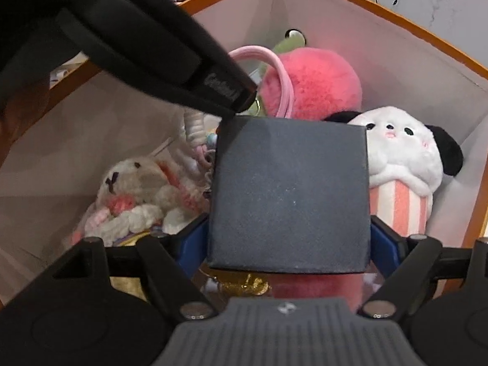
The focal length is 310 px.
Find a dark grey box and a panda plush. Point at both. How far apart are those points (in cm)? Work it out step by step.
Dark grey box: at (289, 199), depth ≈ 12.4 cm
Panda plush: at (402, 153), depth ≈ 19.3 cm
Gap in the image plane ≈ 7.5 cm
Depth gap = 19.3 - 12.4 = 6.9 cm
Distance = √(gap in the image plane² + depth gap²) = √(7.5² + 6.9²) = 10.2 cm
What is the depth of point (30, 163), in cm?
13.7
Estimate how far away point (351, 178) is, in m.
0.130
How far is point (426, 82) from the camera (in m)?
0.225
